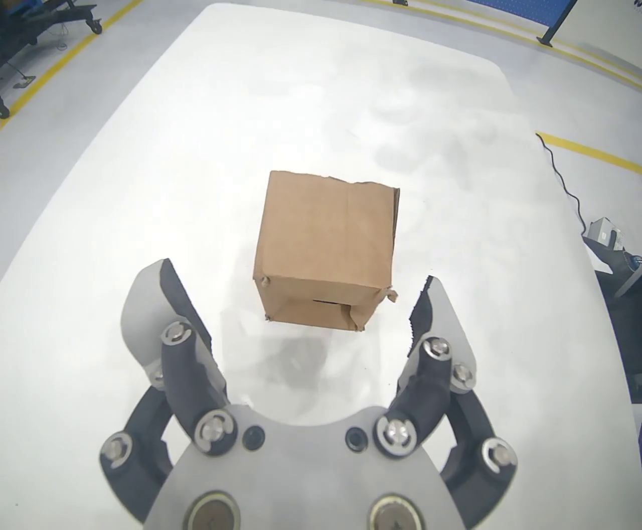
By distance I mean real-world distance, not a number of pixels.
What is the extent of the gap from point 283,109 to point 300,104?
0.087ft

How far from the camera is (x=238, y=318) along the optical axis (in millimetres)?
190

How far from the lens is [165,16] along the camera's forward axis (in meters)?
1.651

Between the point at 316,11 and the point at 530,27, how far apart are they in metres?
2.198

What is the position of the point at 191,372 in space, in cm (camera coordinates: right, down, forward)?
(-3.4, 3.0, 7.0)

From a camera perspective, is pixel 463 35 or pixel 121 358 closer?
pixel 121 358

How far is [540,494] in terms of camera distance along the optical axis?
0.512 ft

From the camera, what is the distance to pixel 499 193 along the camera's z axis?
0.287 meters

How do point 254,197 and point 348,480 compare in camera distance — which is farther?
point 254,197

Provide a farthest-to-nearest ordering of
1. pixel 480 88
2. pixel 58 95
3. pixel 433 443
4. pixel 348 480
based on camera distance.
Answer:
1. pixel 58 95
2. pixel 480 88
3. pixel 433 443
4. pixel 348 480

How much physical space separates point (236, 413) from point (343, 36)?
58.4 cm

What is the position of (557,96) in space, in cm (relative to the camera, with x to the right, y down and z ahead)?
(189.4, -130.6, 159.4)

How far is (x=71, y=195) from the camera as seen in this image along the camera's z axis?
22.0 centimetres

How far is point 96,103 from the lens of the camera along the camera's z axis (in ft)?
3.906

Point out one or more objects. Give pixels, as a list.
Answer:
- carton (326, 251)
- thin black cable (561, 177)

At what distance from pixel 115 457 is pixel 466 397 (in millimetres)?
104

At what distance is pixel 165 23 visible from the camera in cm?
159.6

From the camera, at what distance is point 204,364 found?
73mm
